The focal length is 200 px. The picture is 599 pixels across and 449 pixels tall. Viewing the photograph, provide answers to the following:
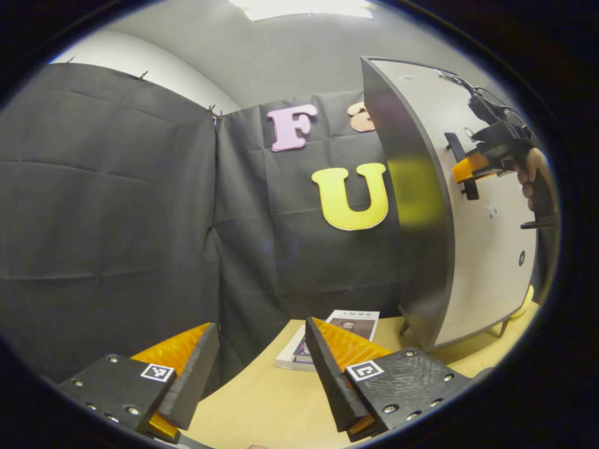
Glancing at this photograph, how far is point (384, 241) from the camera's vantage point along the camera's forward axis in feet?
2.78

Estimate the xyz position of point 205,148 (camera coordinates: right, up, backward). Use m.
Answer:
(-0.522, 0.508, -0.982)

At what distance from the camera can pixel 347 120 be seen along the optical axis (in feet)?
3.19

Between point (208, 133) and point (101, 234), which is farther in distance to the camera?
point (208, 133)

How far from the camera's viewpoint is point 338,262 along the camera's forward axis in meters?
0.88

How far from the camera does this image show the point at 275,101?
3.506 feet

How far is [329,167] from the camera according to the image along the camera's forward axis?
944 mm

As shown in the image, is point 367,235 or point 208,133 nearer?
point 367,235

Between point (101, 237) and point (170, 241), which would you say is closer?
point (101, 237)

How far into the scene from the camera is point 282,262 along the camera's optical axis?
93.0 cm

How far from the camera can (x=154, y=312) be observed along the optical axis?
20.90 inches

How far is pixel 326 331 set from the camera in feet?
0.40

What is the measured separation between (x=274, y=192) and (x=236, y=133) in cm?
52.9

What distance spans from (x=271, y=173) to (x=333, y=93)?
77.8 cm

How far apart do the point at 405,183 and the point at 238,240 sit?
788mm

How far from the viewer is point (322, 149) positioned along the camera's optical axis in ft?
3.18

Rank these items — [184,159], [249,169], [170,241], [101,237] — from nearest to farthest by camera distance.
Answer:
[101,237]
[170,241]
[184,159]
[249,169]

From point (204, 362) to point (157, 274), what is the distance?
70.7 centimetres

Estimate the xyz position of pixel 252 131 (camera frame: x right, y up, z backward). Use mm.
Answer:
(-255, 638, -1049)

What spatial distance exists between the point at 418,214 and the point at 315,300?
0.66 m

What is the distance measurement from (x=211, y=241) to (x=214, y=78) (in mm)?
2391

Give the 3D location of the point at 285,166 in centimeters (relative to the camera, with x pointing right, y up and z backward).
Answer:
(-6.3, 34.0, -98.4)

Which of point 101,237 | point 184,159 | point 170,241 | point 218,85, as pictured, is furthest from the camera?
point 218,85
